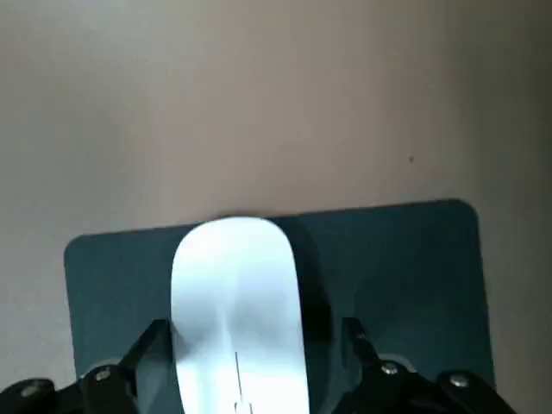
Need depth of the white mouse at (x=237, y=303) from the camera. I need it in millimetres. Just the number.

143

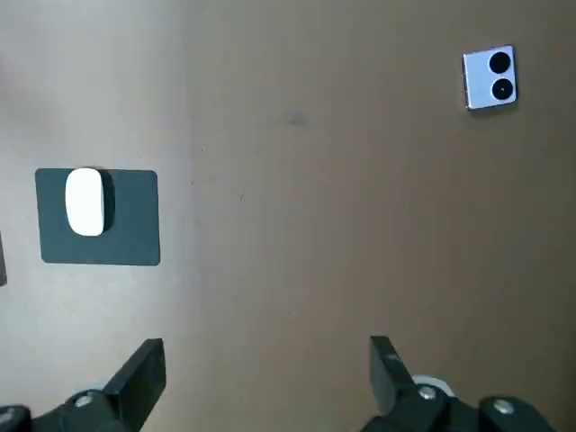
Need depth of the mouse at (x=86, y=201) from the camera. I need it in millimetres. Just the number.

572

